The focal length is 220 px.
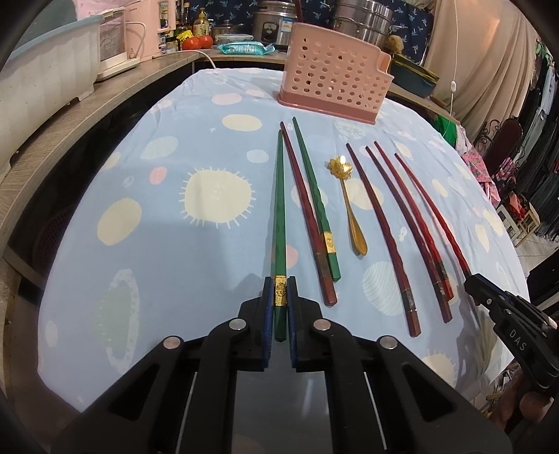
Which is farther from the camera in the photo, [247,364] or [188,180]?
[188,180]

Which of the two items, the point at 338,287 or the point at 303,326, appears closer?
the point at 303,326

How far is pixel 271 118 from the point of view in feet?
0.91

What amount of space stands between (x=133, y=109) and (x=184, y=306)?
20.81 inches

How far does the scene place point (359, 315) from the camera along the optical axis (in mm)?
135

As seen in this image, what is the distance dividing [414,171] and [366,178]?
0.11m

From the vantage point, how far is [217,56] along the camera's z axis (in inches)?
21.05

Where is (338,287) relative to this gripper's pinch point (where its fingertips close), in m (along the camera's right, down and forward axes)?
(0.043, 0.009, 0.016)

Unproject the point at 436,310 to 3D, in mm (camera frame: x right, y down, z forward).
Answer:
(137, 74, 141)

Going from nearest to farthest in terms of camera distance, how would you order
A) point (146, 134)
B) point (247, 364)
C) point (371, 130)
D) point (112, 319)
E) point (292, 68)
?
point (247, 364) < point (112, 319) < point (146, 134) < point (292, 68) < point (371, 130)

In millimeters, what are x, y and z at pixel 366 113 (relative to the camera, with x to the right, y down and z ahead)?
(158, -207, 331)

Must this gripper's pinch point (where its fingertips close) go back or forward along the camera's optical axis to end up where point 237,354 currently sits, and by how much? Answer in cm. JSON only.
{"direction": "back", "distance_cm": 7.1}

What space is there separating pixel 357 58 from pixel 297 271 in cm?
32.6

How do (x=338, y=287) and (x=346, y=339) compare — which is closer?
(x=346, y=339)

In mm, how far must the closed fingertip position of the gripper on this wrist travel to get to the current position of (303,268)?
28

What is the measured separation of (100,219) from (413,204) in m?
0.33

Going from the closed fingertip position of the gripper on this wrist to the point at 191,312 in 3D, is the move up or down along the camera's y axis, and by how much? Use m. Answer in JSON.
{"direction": "down", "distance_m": 0.019}

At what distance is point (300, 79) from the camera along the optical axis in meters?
0.28

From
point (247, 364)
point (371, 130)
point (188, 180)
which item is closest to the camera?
point (247, 364)

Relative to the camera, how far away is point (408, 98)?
2.011 ft

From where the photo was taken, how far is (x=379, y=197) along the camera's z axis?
213 mm

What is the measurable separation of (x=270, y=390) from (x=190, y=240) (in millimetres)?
116

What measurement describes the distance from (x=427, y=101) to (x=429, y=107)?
0.07m

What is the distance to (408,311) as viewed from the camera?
0.454ft

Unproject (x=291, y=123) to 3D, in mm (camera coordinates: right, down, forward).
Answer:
(17, -145, 277)

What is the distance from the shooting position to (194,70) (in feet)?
1.70

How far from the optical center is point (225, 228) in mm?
161
